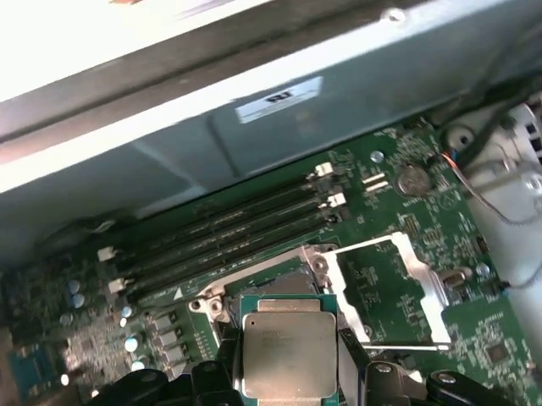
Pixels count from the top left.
Give me the range from the camera to the spot at pixel (495,29). Round it. Tell me briefly.
About 0.13 m from the camera.
Give me the range from the camera to the spot at pixel (431,112). Round it. Tell me briefly.
About 0.22 m from the camera.
Give me the range from the camera to the spot at pixel (168,283). Round it. Tell me briefly.
About 0.22 m from the camera.
Give me the range from the camera to the spot at pixel (191,101). Round it. Tell me briefly.
About 0.07 m from the camera.
Give me the range from the camera to the spot at pixel (312,316). Round it. Tell me briefly.
About 0.15 m from the camera.
